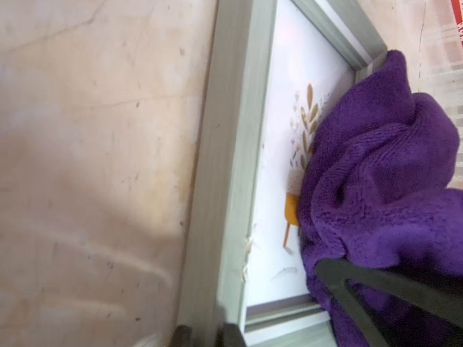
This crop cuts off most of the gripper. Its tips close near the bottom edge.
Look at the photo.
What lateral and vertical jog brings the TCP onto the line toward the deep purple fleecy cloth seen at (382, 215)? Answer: Just 3.1 inches to the right and 1.0 inches up.
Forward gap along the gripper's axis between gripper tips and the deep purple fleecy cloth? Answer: Around 1.5 inches forward.
